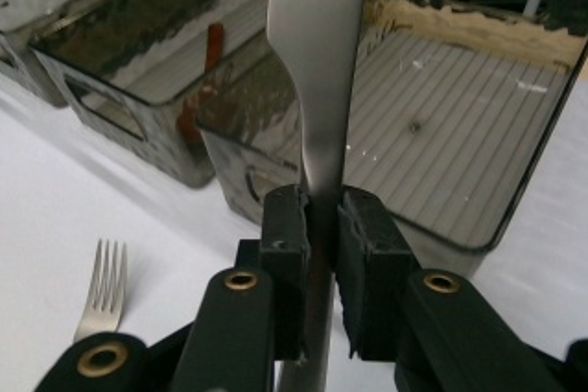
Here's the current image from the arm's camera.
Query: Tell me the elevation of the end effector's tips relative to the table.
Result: 11.9cm.
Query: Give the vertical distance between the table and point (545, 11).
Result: 3.8cm.
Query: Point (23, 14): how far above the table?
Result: 2.7cm.
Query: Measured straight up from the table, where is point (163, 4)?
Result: 3.6cm.
